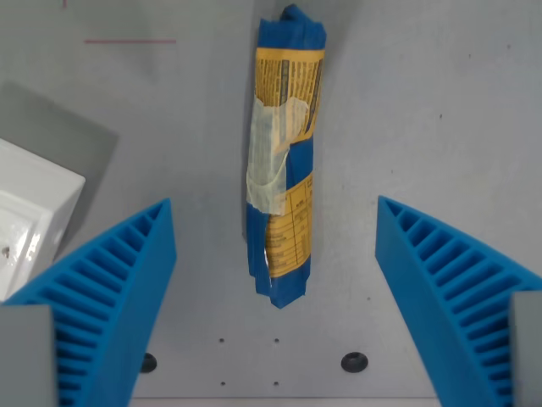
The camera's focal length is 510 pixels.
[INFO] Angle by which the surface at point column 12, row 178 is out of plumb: 3 deg
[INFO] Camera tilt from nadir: 25 deg
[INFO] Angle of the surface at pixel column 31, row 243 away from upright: 62 deg
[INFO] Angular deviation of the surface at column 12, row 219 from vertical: 79 deg
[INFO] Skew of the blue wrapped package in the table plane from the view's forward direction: 1 deg
